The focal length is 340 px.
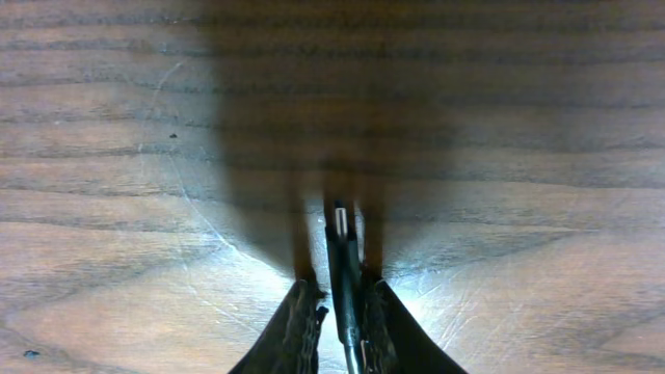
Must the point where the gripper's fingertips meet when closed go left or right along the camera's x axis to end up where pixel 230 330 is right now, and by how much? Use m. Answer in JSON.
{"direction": "left", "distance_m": 0.032}

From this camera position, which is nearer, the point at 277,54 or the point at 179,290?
the point at 277,54

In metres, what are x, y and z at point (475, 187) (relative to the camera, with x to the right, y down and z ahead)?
(0.034, 0.001, 0.078)

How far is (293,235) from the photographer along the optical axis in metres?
0.09

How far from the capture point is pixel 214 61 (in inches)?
2.60

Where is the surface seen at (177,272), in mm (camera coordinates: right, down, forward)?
(-43, 25, 95)

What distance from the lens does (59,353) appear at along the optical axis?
0.12 meters

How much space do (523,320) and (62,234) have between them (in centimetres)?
13.4

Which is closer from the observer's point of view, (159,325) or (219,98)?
(219,98)

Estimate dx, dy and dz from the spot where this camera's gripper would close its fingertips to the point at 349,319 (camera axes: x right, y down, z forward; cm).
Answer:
(0.6, 0.3, 0.1)

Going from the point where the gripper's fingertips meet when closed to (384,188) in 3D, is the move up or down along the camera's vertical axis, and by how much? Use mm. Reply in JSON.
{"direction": "up", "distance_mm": 34}

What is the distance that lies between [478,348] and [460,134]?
0.08 metres

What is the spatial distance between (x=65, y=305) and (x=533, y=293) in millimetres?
141

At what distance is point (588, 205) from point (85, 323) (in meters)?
0.15

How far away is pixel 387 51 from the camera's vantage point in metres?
0.06

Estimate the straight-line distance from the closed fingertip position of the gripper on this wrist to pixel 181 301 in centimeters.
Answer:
4.5

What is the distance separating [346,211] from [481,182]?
32mm

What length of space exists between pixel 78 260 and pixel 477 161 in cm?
10.9

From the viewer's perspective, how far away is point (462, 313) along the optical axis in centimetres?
10.0

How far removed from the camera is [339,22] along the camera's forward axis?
0.06 metres

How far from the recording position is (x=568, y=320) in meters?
0.10

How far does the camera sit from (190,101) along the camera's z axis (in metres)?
0.07

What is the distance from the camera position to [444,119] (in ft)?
0.23

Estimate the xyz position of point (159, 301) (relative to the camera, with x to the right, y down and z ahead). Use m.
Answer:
(-0.052, 0.035, 0.102)
